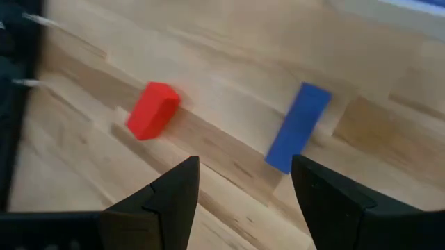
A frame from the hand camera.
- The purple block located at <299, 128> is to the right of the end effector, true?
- yes
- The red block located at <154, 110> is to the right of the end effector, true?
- no
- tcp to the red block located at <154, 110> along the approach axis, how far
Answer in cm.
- about 12.9 centimetres
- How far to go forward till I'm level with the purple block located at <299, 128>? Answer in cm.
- about 7.7 centimetres
